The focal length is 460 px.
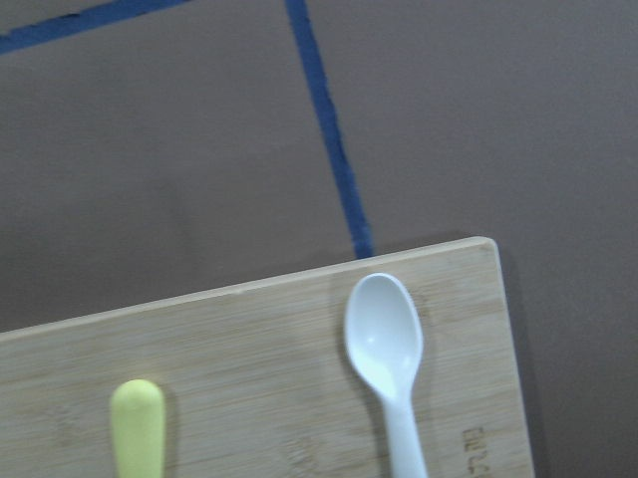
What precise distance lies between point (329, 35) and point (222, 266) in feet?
0.377

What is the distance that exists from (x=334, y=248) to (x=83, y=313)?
11.9 cm

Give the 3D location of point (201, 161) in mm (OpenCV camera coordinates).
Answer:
(-53, -36, 210)

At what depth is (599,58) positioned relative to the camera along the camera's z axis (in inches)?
8.09

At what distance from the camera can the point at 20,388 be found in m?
0.196

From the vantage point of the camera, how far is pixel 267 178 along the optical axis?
0.210 m

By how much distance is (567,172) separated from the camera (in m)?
0.210

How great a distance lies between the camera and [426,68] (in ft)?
0.679

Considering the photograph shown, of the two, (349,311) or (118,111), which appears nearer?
(349,311)

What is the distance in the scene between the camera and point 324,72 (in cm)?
20.9

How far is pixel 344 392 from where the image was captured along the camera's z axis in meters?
0.199

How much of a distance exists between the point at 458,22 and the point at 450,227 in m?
0.091

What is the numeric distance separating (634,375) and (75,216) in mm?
270

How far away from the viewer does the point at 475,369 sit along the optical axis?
0.198 meters

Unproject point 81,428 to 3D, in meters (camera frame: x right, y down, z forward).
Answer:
(-0.102, 0.080, 0.197)

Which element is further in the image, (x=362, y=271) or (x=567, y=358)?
(x=567, y=358)

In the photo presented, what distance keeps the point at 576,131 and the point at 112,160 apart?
0.691 ft

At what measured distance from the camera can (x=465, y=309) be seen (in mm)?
195

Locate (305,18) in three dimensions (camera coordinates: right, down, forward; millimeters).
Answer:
(-6, -100, 208)
